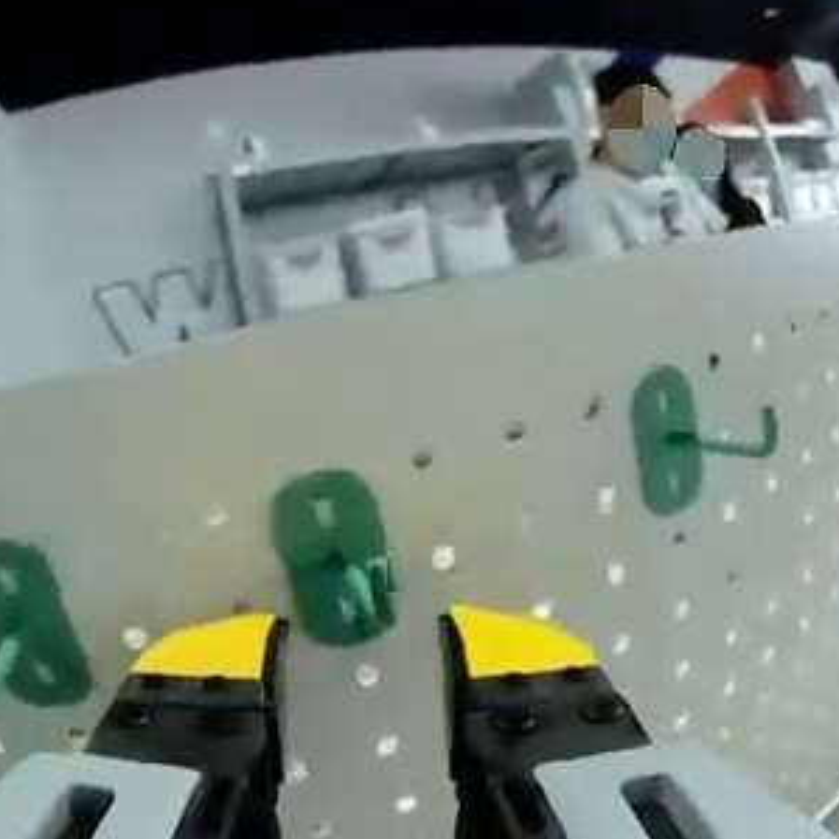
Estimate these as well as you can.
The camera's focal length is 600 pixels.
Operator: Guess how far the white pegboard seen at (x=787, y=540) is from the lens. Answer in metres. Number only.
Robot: 0.172
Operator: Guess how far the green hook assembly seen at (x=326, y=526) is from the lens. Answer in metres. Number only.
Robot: 0.133
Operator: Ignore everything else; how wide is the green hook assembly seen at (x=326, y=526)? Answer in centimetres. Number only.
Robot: 2.4
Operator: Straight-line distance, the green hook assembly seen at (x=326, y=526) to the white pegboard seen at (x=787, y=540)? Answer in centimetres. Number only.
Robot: 17.8
